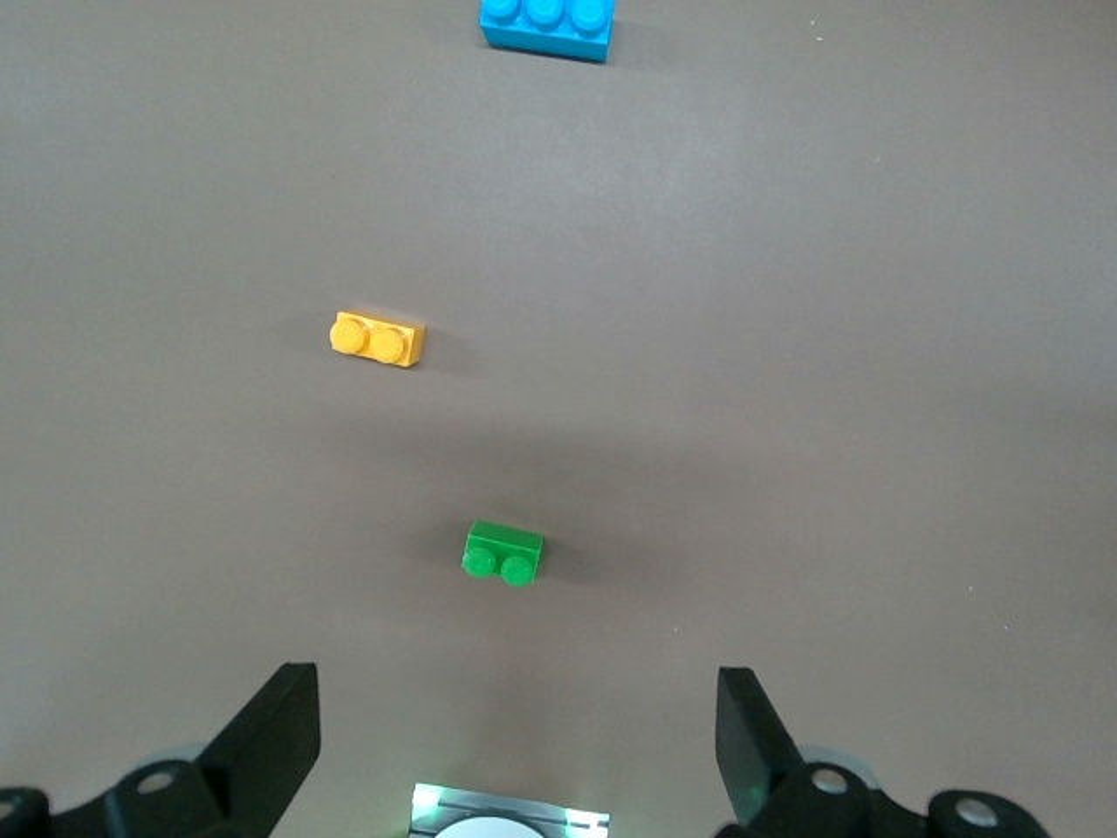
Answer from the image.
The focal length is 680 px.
What's your best estimate of how long the green two-stud brick is? In m, please.
=> 0.061 metres
The green two-stud brick width? In m, please.
=> 0.041 metres
Using depth, how far is the green two-stud brick near (501, 550) from the block near (552, 27)? In m, please.
=> 0.400 metres
Which is nearer in depth, the block near (552, 27) or the green two-stud brick?
=> the block
